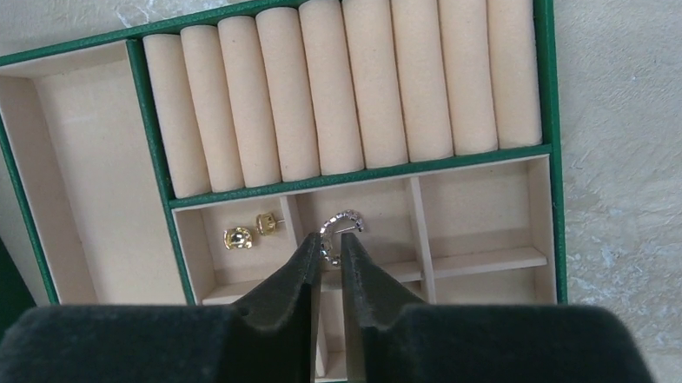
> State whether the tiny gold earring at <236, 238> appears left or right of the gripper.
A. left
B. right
A
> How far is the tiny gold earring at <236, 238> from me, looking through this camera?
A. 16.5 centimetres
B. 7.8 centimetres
A
